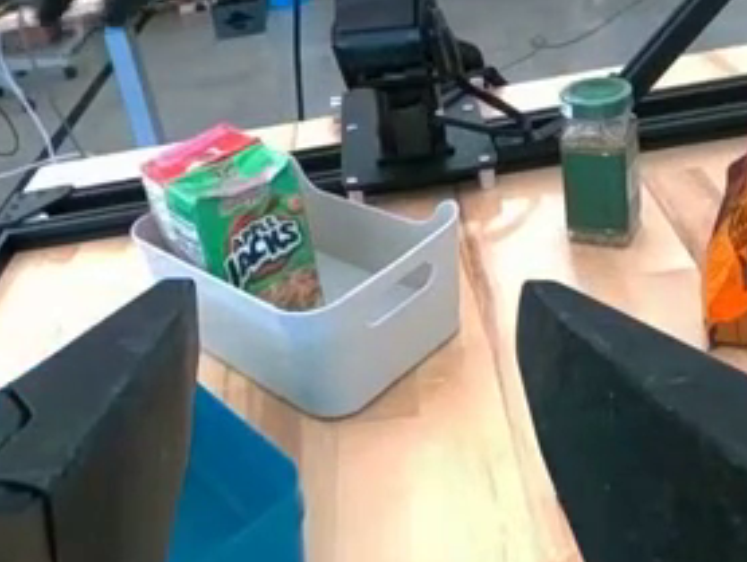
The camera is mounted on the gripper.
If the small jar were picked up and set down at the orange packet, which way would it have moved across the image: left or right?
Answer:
right
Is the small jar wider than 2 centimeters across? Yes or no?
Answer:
yes
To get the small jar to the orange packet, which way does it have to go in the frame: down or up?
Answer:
down
